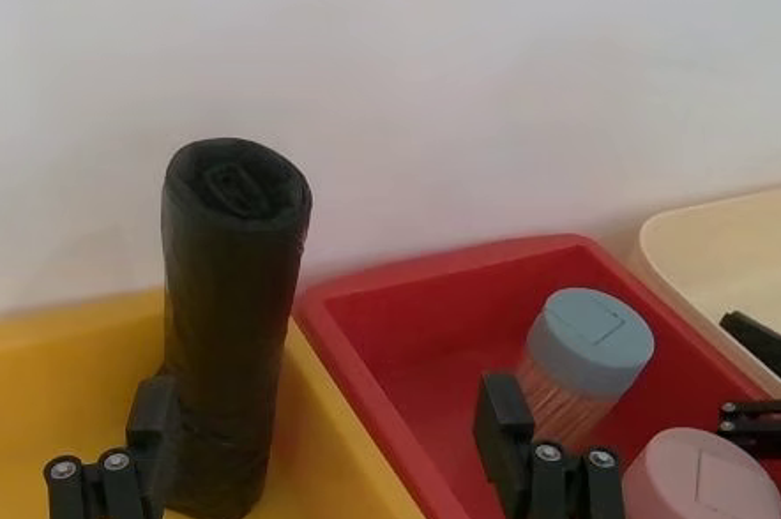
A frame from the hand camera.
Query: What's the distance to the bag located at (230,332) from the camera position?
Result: 8.7 inches
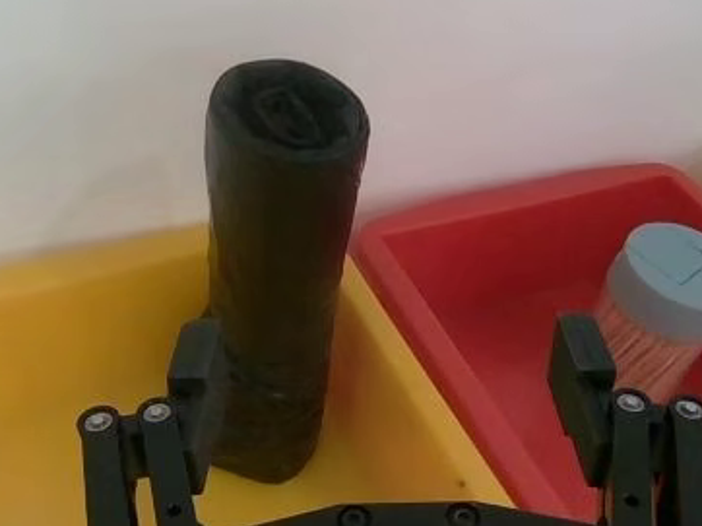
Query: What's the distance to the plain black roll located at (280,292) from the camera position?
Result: 9.0 inches
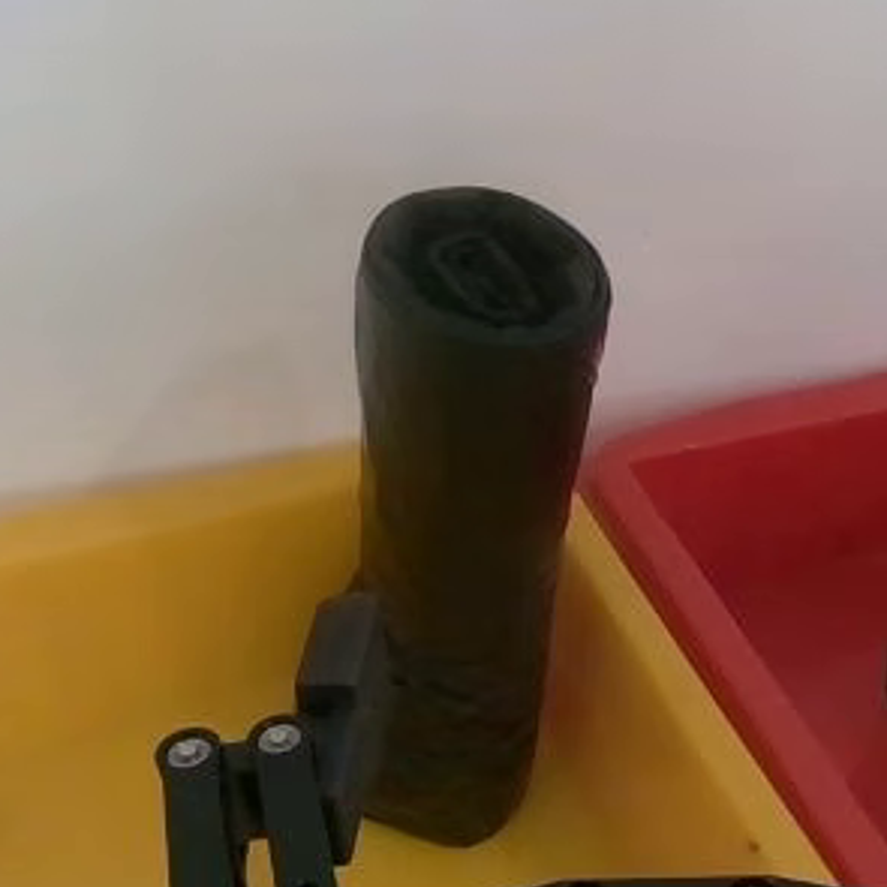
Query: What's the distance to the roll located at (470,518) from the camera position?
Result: 8.7 inches
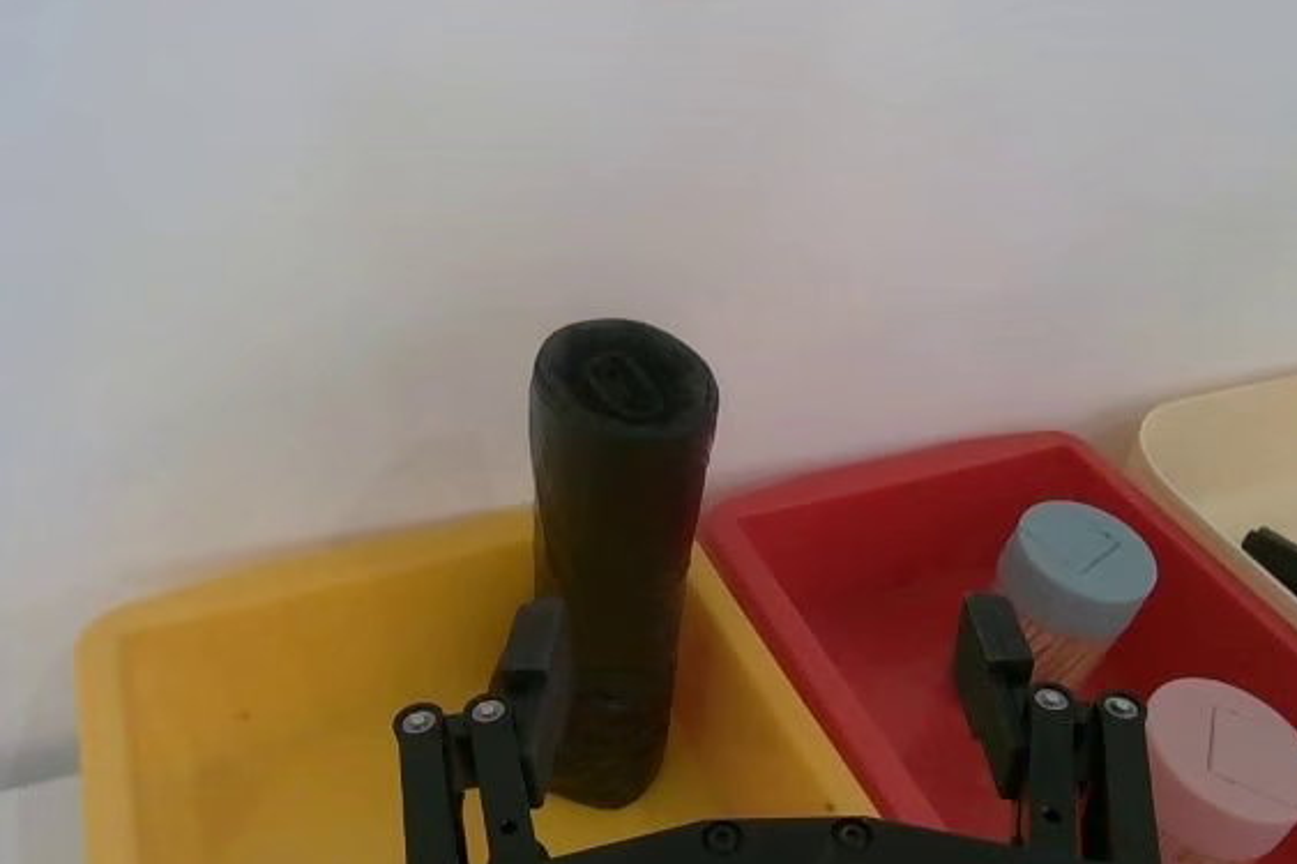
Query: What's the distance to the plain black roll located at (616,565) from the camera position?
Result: 9.0 inches
